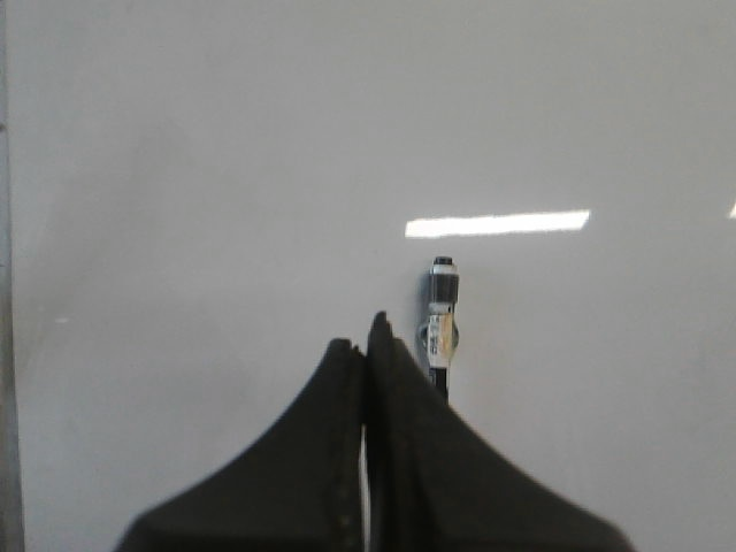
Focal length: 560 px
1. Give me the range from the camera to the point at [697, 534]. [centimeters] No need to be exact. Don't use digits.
Forty-two centimetres
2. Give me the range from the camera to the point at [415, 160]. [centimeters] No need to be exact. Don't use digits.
Forty-three centimetres
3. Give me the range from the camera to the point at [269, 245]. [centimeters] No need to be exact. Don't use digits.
Forty-three centimetres
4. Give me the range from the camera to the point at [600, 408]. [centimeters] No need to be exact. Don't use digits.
Forty-three centimetres
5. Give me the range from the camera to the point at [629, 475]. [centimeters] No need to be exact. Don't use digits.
Forty-two centimetres
